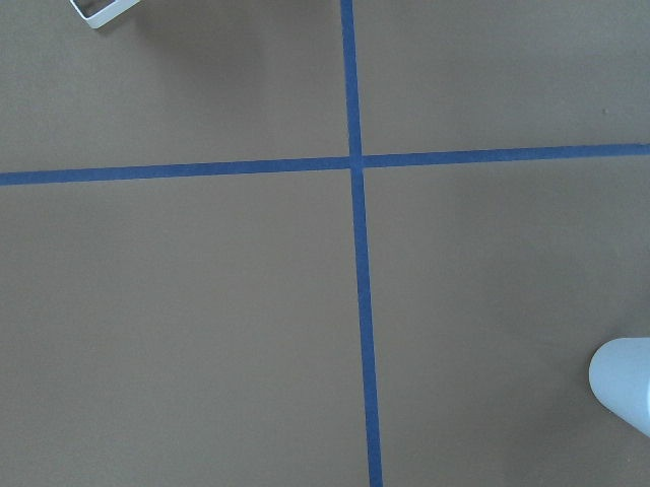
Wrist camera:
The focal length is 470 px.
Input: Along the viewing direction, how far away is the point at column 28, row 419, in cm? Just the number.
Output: 35.8
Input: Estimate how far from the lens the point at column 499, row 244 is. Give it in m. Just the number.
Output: 0.375
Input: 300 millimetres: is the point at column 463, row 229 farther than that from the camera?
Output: yep
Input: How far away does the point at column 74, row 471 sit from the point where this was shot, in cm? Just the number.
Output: 35.6
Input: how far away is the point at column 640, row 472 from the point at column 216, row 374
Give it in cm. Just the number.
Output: 33.9
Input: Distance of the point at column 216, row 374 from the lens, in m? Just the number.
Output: 0.363
